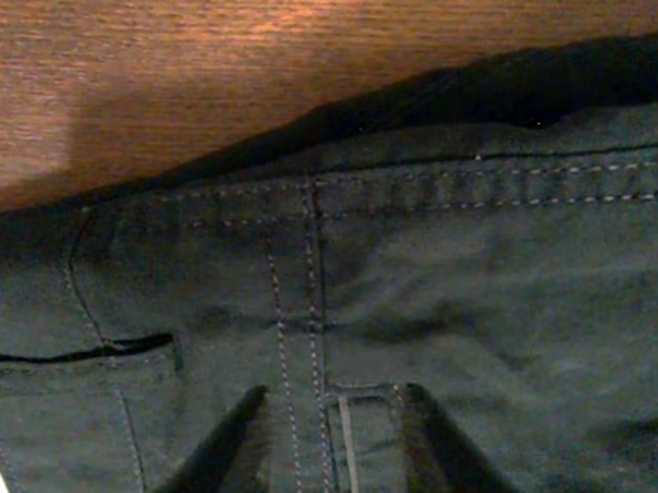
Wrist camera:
Camera-to-pixel <99, 298> range in cm? No need to be exact.
Answer: 13
How far away does pixel <474, 441> sit from the point where this was shot in cm? No need to be exact.
Answer: 15
How far is pixel <430, 270> from where the picture was taken in cm? No need to be exact.
Answer: 13
Distance from pixel <583, 394> to pixel <648, 397> in cm? No need to be exact.
Answer: 2
Looking at this photo, what's the depth of pixel <140, 197> in cm? No need to be exact.
Answer: 13
What's the camera depth reading for pixel <648, 397> in cm? No need to be exact.
Answer: 14
distance from pixel <99, 298> to pixel <474, 441> in cm? No need to be exact.
Answer: 12
